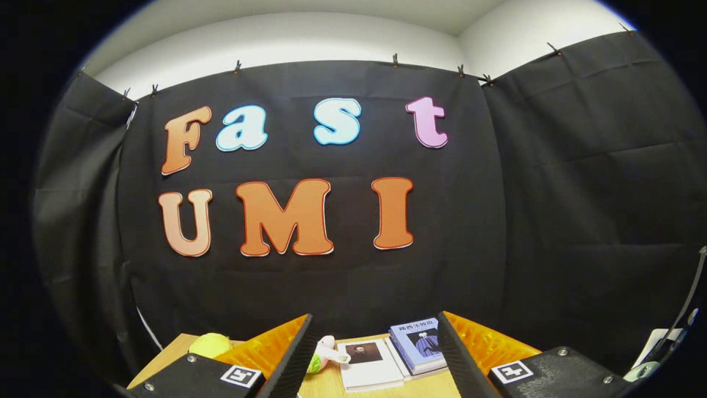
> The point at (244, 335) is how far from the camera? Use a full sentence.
The distance between the lens and the point at (244, 335) is 772 millimeters.
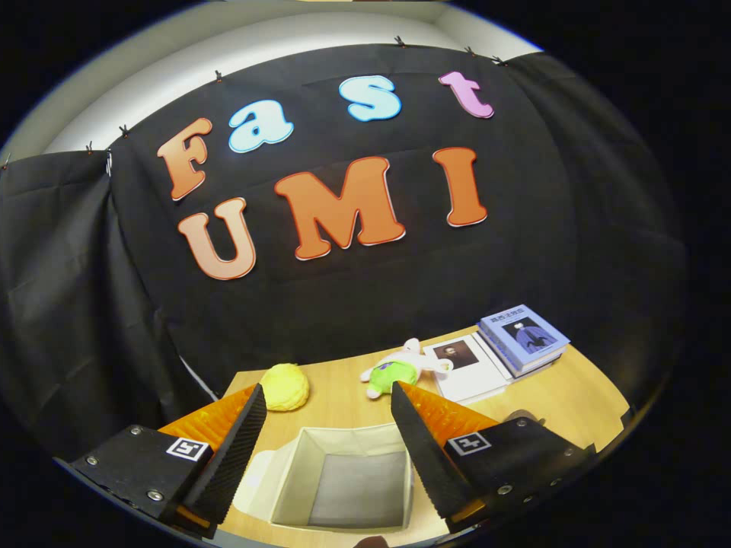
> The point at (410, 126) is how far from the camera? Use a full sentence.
The distance between the lens and the point at (410, 126) is 680 millimeters.
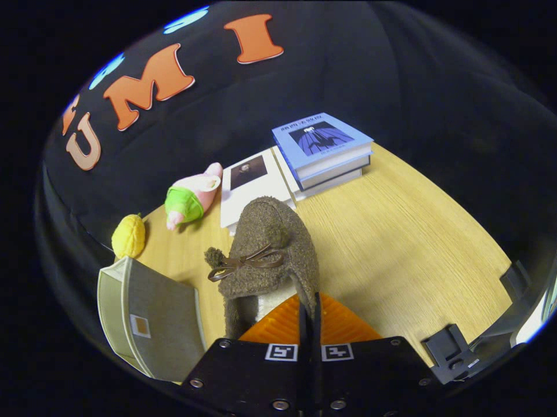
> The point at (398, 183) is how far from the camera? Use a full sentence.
The distance between the lens and the point at (398, 183) is 342 millimeters.
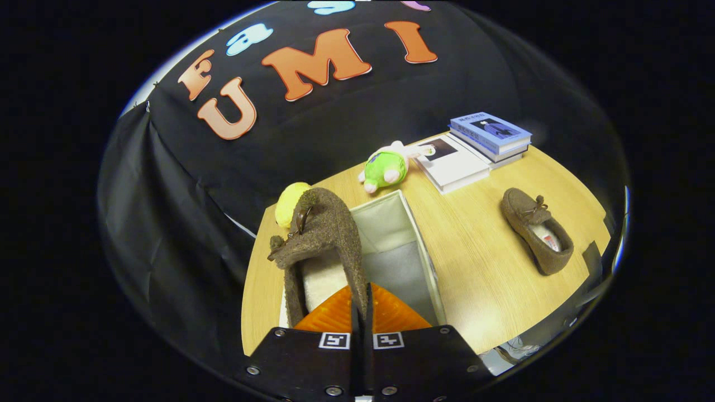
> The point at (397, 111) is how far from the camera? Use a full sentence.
The distance between the lens and the point at (397, 111) is 641 millimeters.
